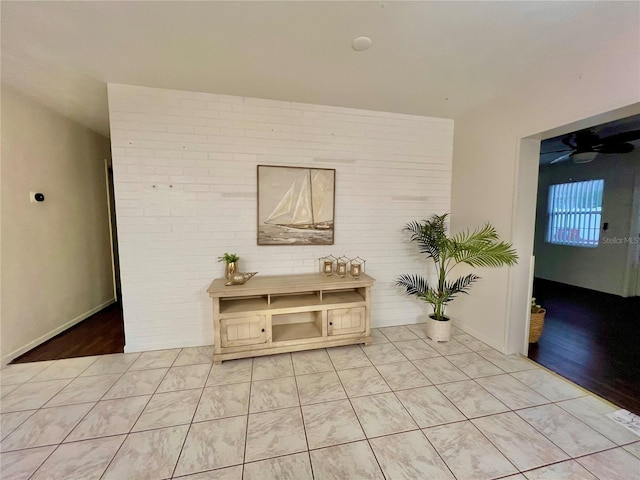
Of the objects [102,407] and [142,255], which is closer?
[102,407]

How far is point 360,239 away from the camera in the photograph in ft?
10.4

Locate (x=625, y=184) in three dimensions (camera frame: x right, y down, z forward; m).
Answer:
(5.38, -0.98, 4.43)

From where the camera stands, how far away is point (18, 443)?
156 cm

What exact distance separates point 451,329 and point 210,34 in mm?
3879

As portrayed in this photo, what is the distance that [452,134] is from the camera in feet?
10.9

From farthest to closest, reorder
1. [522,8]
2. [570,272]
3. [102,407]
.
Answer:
[570,272] > [102,407] > [522,8]

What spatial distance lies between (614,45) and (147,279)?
4.40 meters

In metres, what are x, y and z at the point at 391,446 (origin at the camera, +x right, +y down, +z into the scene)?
(0.44, 1.27, 1.54)

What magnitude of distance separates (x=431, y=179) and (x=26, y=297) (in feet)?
15.8

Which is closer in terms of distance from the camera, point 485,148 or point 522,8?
point 522,8

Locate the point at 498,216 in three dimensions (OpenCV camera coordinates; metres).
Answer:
(1.90, -0.25, 2.68)

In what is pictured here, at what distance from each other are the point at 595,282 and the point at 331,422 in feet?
20.3

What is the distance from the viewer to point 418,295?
10.0 feet

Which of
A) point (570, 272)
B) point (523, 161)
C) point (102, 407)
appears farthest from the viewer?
point (570, 272)

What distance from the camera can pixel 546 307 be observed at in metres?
4.08

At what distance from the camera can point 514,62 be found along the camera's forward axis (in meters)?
2.11

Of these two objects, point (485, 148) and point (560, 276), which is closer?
point (485, 148)

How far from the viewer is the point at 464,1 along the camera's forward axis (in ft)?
4.99

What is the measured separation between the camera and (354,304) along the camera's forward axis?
2.70 meters

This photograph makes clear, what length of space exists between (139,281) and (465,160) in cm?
399

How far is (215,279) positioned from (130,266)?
843 millimetres

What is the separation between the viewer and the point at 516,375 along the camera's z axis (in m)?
2.27
